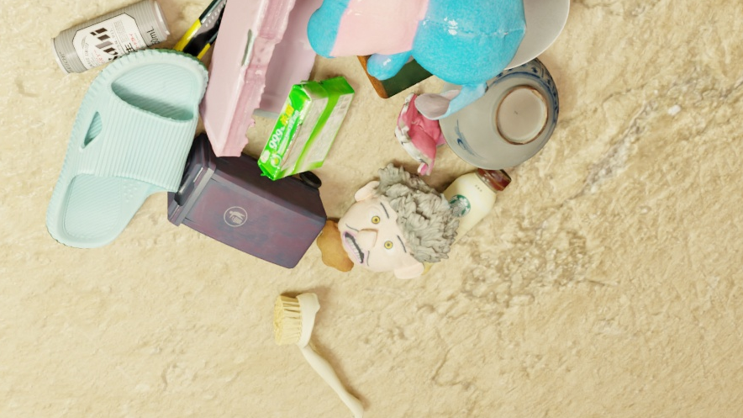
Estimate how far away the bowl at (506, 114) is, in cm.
85.9
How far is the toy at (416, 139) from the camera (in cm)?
87.8
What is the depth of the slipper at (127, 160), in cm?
78.4
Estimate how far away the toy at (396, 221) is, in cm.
90.3
